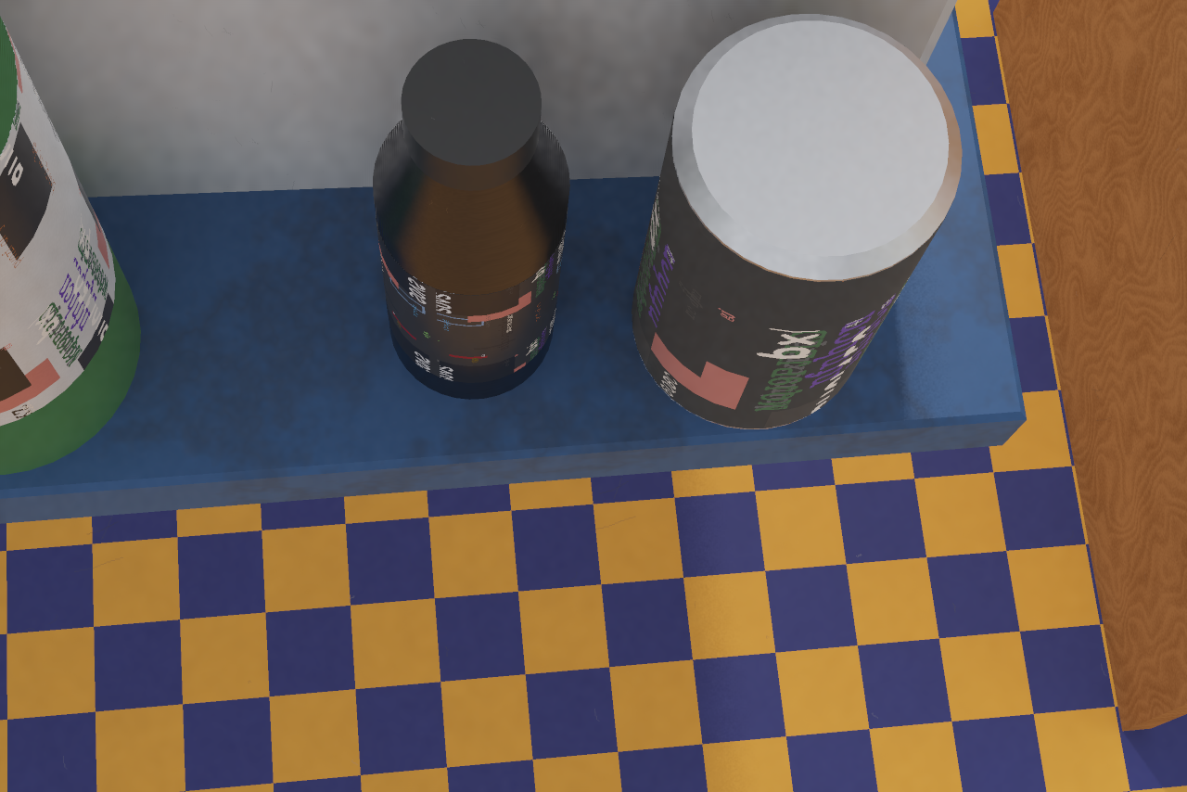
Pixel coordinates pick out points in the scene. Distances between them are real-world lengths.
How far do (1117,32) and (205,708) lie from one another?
73.1 centimetres

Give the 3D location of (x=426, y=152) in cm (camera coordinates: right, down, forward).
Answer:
(-3.5, -5.2, 40.1)

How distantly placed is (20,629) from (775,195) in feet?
3.13

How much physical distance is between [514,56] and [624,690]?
899 millimetres

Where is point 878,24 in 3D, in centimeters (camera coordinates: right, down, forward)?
(7.1, -9.3, 47.2)

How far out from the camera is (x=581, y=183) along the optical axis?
549 millimetres

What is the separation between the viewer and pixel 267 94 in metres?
0.49

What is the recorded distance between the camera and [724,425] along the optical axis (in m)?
0.52

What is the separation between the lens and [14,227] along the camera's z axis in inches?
15.76

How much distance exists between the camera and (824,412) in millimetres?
532

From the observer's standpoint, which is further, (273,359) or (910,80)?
(273,359)

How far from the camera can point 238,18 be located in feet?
1.47

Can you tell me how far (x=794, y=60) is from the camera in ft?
1.40

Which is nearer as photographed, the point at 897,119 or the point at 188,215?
the point at 897,119

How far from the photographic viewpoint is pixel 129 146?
0.51 m

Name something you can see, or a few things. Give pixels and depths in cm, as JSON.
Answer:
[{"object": "can", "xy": [789, 215], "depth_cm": 41.6}]

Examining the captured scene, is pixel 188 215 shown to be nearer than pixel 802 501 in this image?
Yes

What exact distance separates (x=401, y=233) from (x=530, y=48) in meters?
0.07
